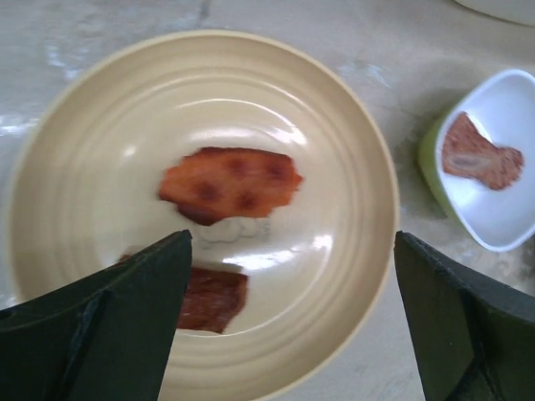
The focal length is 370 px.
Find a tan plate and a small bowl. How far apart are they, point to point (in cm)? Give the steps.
Tan plate: pixel (177, 93), depth: about 20.5 cm
Small bowl: pixel (511, 109), depth: about 25.9 cm
Difference across the image: about 21.4 cm
Depth difference = 25.9 - 20.5 = 5.4 cm
Total distance = sqrt(difference across the image^2 + depth difference^2) = sqrt(21.4^2 + 5.4^2) = 22.1 cm
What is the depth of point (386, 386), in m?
0.27
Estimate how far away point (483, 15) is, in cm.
27.9
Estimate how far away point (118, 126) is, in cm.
19.6
